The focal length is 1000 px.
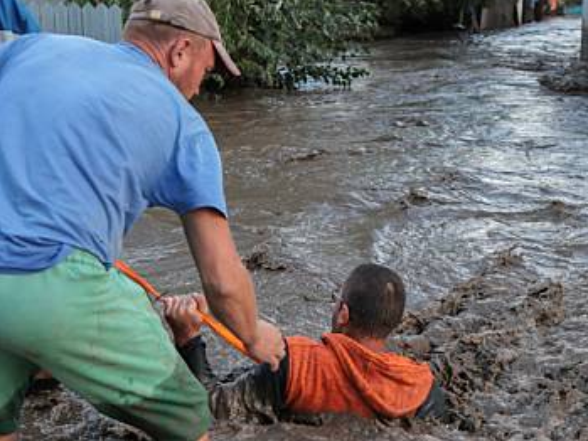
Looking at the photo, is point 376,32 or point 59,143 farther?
point 376,32

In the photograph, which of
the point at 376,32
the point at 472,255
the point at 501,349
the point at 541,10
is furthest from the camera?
the point at 541,10

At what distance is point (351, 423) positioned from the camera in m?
3.69

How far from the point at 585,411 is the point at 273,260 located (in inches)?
98.9

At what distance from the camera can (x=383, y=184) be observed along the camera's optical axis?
27.0ft

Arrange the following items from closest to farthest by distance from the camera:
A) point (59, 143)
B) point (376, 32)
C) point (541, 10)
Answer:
point (59, 143) < point (376, 32) < point (541, 10)

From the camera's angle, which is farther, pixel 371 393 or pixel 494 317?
pixel 494 317

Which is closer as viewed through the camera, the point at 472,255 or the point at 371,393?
the point at 371,393

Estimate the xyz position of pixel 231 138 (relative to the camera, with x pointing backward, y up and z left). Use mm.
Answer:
(-10551, 858, 656)

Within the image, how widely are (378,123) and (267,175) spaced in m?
3.01

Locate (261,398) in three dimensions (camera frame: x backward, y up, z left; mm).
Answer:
(-3733, -665, 120)

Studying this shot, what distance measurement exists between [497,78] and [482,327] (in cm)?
1178

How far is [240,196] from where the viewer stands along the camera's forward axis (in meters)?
7.98

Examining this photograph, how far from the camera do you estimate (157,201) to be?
2573 millimetres

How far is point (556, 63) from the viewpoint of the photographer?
61.0 ft

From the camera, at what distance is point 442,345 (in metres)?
4.66

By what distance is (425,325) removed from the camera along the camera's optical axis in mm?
4954

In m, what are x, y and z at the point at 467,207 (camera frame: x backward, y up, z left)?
(-7.43, 0.09, -1.28)

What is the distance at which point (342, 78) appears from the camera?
569 inches

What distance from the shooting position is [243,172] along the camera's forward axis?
8.88 m

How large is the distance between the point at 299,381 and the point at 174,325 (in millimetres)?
539

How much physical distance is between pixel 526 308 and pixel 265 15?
8850mm

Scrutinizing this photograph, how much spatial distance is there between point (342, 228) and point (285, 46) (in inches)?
285
